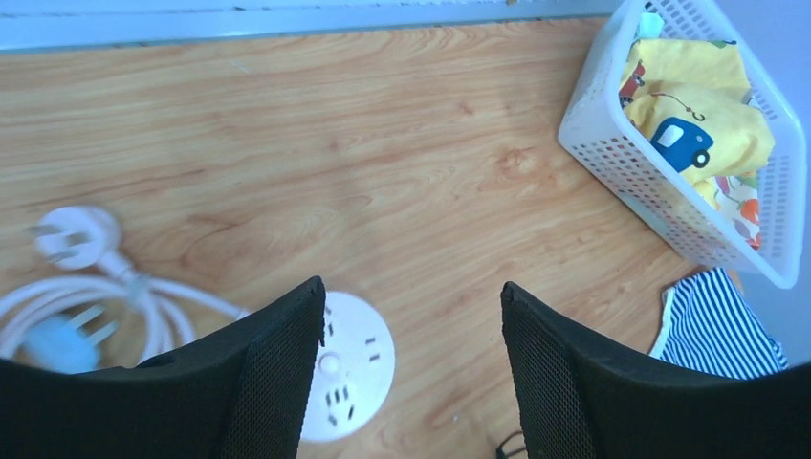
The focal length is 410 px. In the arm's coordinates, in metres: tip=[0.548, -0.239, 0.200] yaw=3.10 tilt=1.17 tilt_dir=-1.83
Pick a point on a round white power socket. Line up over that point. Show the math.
Round white power socket: pixel (353, 375)
Going straight down, the gripper lands at: (299, 308)
Offset right in the picture ~ 0.036 m
Offset up in the picture ~ -0.047 m
Picture right, in the arm's axes = (cos(yaw), sin(yaw)) = (cos(3.10), sin(3.10)) = (-0.999, 0.042)
Picture up, in the arm's axes = (-sin(yaw), cos(yaw)) = (-0.042, -0.999)
Move = offset right * picture right + offset up * picture up = 0.036 * (-0.999, 0.042) + (-0.047) * (-0.042, -0.999) = (-0.034, 0.048) m
Goal = tip + move = (0.548, -0.239) + (-0.034, 0.048) = (0.514, -0.191) m
Length of the move = sqrt((-0.034)**2 + 0.048**2) = 0.059 m
Lined up to begin with (within 0.02 m)? 0.059 >= 0.02, so no
